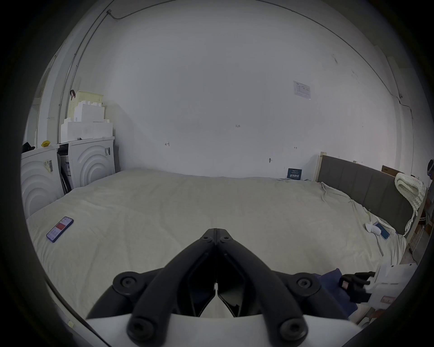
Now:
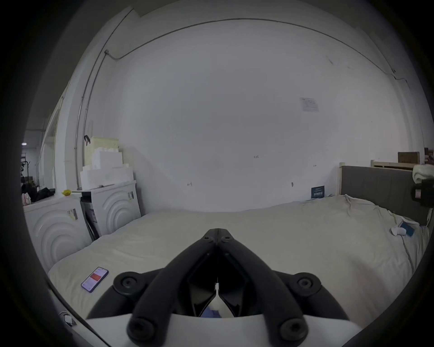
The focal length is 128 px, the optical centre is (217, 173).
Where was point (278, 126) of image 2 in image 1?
[265, 102]
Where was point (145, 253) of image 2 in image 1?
[112, 203]
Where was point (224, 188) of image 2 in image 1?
[200, 152]
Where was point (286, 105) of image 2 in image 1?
[278, 84]
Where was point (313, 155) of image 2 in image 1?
[295, 137]
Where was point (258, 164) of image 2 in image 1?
[239, 133]
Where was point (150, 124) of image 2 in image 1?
[138, 81]
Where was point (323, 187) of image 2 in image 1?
[300, 170]
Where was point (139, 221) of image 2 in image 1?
[113, 176]
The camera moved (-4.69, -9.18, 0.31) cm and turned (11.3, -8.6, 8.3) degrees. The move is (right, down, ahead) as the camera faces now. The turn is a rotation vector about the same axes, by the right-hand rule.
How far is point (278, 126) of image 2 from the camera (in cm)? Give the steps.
Match in image 1: (265, 102)
Lens distortion: too large to triangulate
Depth by eye ≈ 106.3 cm
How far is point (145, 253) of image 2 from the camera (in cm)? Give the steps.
Match in image 1: (112, 203)
Lens distortion: too large to triangulate
Depth by eye ≈ 50.6 cm
